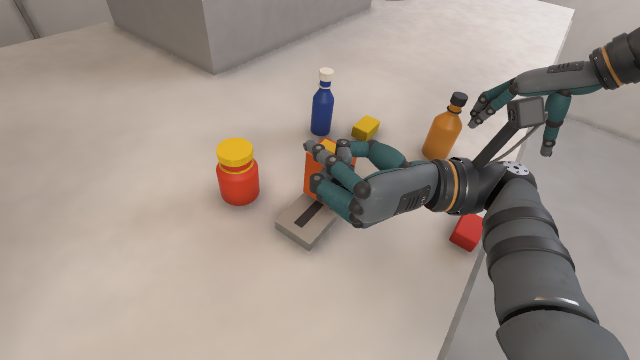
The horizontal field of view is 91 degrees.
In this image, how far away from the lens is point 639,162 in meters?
2.175

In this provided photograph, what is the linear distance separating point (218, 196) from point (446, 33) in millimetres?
1099

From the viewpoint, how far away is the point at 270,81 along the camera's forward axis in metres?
0.824

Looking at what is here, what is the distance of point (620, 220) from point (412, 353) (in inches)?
82.64

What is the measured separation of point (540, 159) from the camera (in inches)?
82.61

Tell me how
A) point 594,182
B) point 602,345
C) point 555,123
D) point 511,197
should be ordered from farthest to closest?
point 594,182 > point 555,123 > point 511,197 > point 602,345

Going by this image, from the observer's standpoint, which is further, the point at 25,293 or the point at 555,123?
the point at 555,123

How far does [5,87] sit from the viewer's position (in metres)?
0.701

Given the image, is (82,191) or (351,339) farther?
(82,191)

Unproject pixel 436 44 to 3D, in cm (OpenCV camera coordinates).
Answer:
(41.2, -48.0, 110.6)

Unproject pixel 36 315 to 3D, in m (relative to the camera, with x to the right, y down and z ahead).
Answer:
(-0.346, 0.165, 0.381)

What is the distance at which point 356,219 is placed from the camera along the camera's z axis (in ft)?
1.057

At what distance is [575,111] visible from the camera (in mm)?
2468

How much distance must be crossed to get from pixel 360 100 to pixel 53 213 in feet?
2.150

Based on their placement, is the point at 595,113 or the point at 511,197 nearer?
the point at 511,197

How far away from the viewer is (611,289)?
1.451 m

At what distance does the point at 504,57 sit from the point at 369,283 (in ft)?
3.350

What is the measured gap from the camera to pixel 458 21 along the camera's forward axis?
1305 mm

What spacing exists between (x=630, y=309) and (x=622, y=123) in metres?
1.638

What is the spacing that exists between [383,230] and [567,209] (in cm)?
183.1

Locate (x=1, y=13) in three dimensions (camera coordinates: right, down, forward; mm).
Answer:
(-1010, -528, 991)

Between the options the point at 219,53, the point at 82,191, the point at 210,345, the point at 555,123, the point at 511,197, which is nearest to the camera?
the point at 511,197

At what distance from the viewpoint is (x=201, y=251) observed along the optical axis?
18.16 inches
